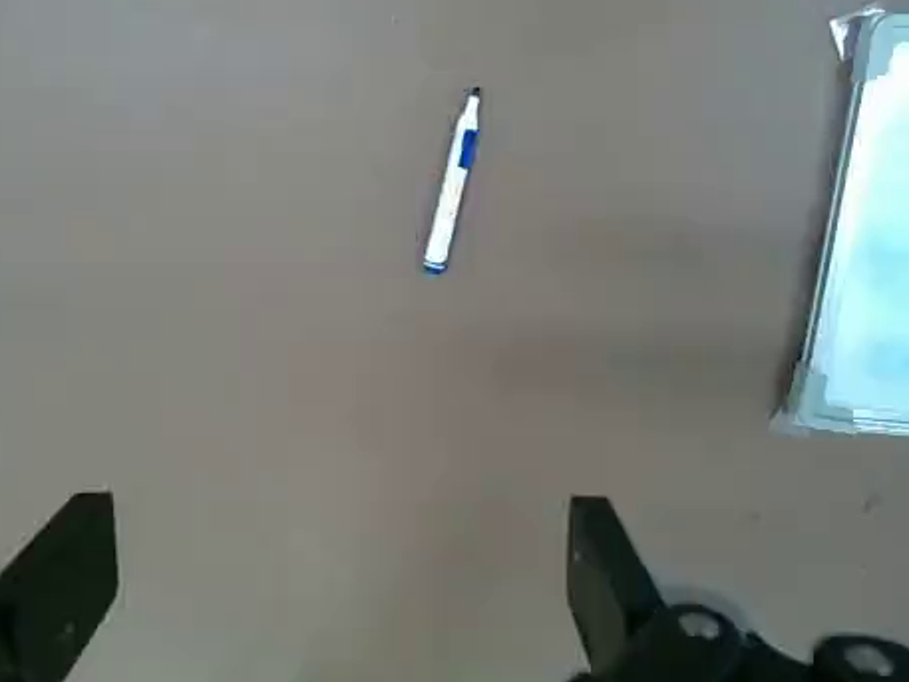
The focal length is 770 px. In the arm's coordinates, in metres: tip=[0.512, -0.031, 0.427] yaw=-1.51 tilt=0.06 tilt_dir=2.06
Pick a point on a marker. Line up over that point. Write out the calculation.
Marker: at (466, 128)
Going straight down, the gripper lands at: (418, 238)
Error right in the picture ≈ 0.034 m
Error up in the picture ≈ 0.081 m
Picture right, in the arm's axes = (cos(yaw), sin(yaw)) = (cos(-1.51), sin(-1.51)) = (0.061, -0.998)
Picture up, in the arm's axes = (-sin(yaw), cos(yaw)) = (0.998, 0.061)
Move = error right × picture right + error up × picture up = 0.034 × (0.061, -0.998) + 0.081 × (0.998, 0.061) = (0.083, -0.029) m
Goal = tip + move = (0.512, -0.031) + (0.083, -0.029) = (0.595, -0.060) m
Distance to move = √(0.083² + (-0.029)²) = 0.088 m
Lined up already (within 0.02 m)? 0.088 ≥ 0.02, so no
